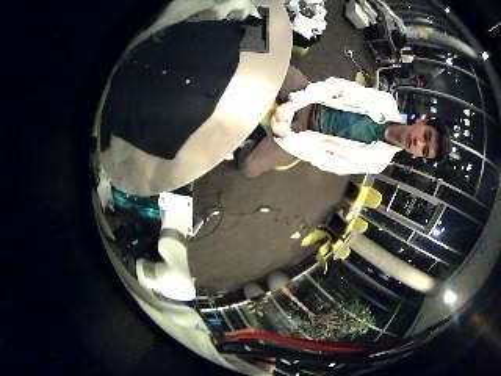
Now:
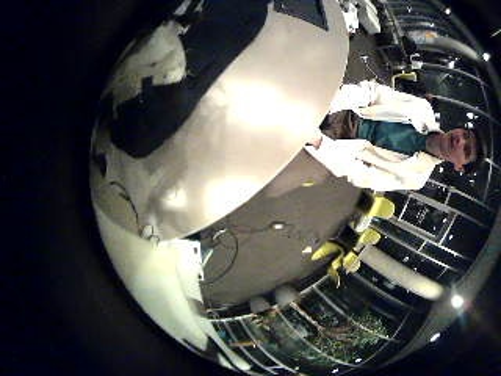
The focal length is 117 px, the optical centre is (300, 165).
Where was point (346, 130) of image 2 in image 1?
[311, 122]
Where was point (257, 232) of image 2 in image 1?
[246, 215]
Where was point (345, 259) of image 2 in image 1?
[334, 246]
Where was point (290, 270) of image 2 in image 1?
[280, 255]
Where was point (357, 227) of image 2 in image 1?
[347, 216]
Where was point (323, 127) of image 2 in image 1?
[293, 121]
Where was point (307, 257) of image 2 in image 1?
[296, 243]
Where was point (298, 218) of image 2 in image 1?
[284, 204]
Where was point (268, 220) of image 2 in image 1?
[255, 204]
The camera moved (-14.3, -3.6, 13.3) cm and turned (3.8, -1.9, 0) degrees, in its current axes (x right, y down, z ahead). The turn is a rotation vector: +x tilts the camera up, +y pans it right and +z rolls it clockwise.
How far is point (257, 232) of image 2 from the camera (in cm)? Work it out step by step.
Same point in image 1: (246, 215)
Lens distortion: too large to triangulate
Depth ≈ 110.3 cm
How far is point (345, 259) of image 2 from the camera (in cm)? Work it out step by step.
Same point in image 1: (334, 246)
Lens distortion: too large to triangulate
Depth ≈ 224.1 cm
